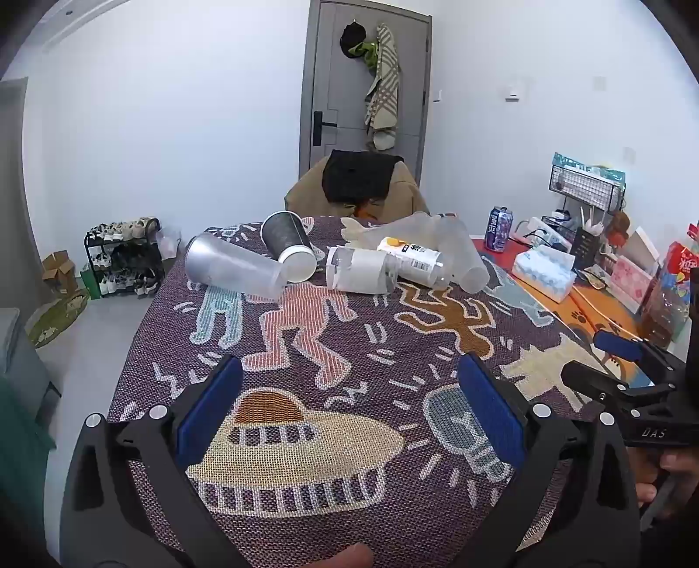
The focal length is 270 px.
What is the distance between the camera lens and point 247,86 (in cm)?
128.3

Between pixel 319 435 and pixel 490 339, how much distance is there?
26.8cm

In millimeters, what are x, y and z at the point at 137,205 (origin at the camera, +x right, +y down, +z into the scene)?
(-1503, -531, 1410)

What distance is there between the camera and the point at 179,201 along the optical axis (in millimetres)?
1519

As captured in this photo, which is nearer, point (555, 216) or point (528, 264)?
point (528, 264)

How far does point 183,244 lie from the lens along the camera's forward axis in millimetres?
1671

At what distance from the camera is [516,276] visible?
1.723 feet

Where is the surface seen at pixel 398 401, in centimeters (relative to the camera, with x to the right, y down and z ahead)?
(5.0, 12.5, 25.4)

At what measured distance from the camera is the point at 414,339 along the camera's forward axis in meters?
0.34

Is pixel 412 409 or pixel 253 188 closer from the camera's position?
pixel 412 409

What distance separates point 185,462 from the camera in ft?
0.18

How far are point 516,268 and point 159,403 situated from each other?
26.25 inches

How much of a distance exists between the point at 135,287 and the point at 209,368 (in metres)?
1.83

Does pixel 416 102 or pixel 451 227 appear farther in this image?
pixel 416 102

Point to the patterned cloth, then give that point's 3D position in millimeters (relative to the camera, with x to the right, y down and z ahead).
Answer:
(350, 350), at (0, 85, 318)

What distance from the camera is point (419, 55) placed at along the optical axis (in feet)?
4.57

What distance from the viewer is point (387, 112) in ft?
4.77

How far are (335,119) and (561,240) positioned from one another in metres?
1.50
